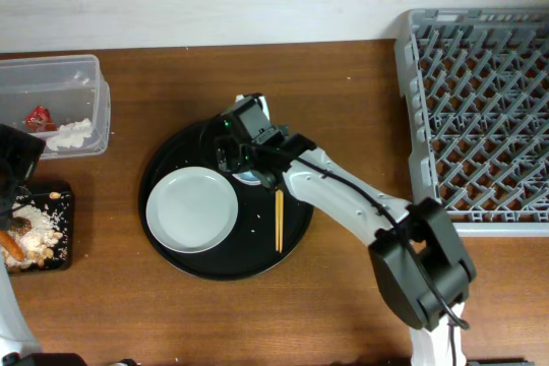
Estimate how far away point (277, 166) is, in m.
0.622
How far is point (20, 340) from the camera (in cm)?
40.4
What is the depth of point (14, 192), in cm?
63.2
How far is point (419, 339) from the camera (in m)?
0.597
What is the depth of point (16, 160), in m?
0.633
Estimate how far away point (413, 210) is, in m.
0.496
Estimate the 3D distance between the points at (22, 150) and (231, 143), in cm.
32.0
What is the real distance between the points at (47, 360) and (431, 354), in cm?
45.3
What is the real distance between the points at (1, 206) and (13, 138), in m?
0.097
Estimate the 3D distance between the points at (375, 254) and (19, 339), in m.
0.341
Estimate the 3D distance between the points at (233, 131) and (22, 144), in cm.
29.8
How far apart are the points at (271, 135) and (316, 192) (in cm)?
14.5
